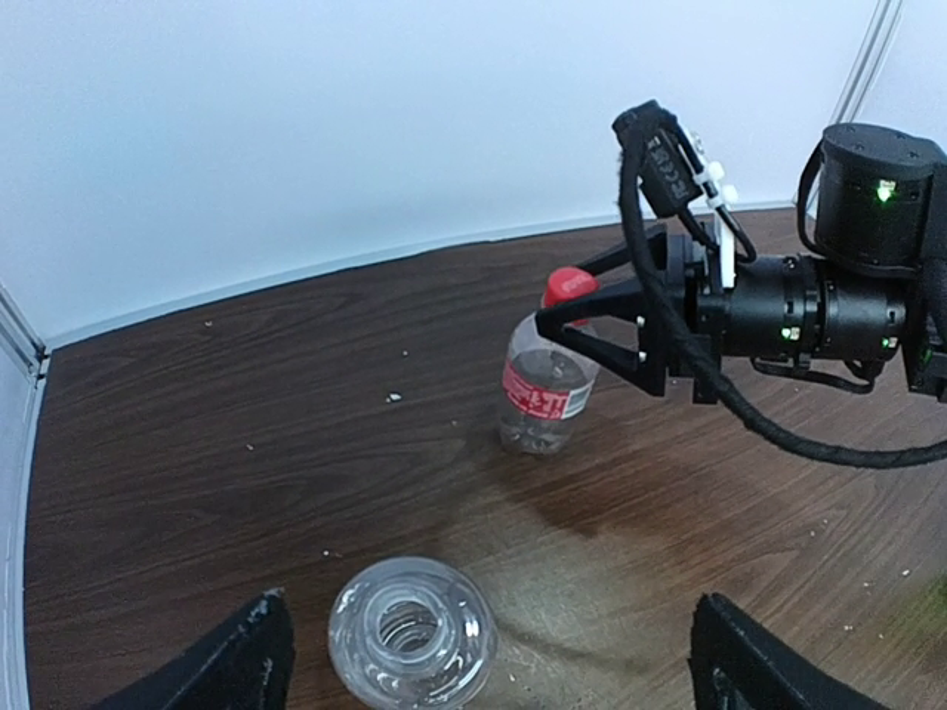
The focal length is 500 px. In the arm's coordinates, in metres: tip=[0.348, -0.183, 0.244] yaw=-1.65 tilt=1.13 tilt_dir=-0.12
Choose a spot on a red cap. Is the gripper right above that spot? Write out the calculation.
Red cap: pixel (567, 284)
Going straight down, the gripper lands at: (469, 669)
Error right in the picture ≈ 0.049 m
Error up in the picture ≈ 0.195 m
Picture right, in the arm's axes = (cos(yaw), sin(yaw)) = (cos(-1.65), sin(-1.65)) = (-0.079, -0.997)
Picture up, in the arm's axes = (-sin(yaw), cos(yaw)) = (0.997, -0.079)
Move = error right × picture right + error up × picture up = 0.049 × (-0.079, -0.997) + 0.195 × (0.997, -0.079) = (0.191, -0.064) m
Goal = tip + move = (0.348, -0.183) + (0.191, -0.064) = (0.539, -0.247) m
Distance to move = √(0.191² + (-0.064)²) = 0.201 m
Lined up (within 0.02 m)? 0.201 ≥ 0.02, so no
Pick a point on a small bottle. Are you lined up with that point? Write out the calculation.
Small bottle: pixel (412, 632)
Going straight down, the gripper lands at: (469, 669)
Error right in the picture ≈ -0.021 m
Error up in the picture ≈ 0.011 m
Picture right, in the arm's axes = (cos(yaw), sin(yaw)) = (cos(-1.65), sin(-1.65)) = (-0.079, -0.997)
Picture up, in the arm's axes = (-sin(yaw), cos(yaw)) = (0.997, -0.079)
Move = error right × picture right + error up × picture up = -0.021 × (-0.079, -0.997) + 0.011 × (0.997, -0.079) = (0.013, 0.020) m
Goal = tip + move = (0.348, -0.183) + (0.013, 0.020) = (0.361, -0.163) m
Distance to move = √(0.013² + 0.020²) = 0.024 m
Lined up (within 0.02 m)? 0.024 ≥ 0.02, so no
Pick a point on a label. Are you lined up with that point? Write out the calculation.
Label: pixel (540, 403)
Going straight down, the gripper lands at: (469, 669)
Error right in the picture ≈ 0.044 m
Error up in the picture ≈ 0.170 m
Picture right, in the arm's axes = (cos(yaw), sin(yaw)) = (cos(-1.65), sin(-1.65)) = (-0.079, -0.997)
Picture up, in the arm's axes = (-sin(yaw), cos(yaw)) = (0.997, -0.079)
Move = error right × picture right + error up × picture up = 0.044 × (-0.079, -0.997) + 0.170 × (0.997, -0.079) = (0.166, -0.057) m
Goal = tip + move = (0.348, -0.183) + (0.166, -0.057) = (0.514, -0.240) m
Distance to move = √(0.166² + (-0.057)²) = 0.176 m
Lined up (within 0.02 m)? 0.176 ≥ 0.02, so no
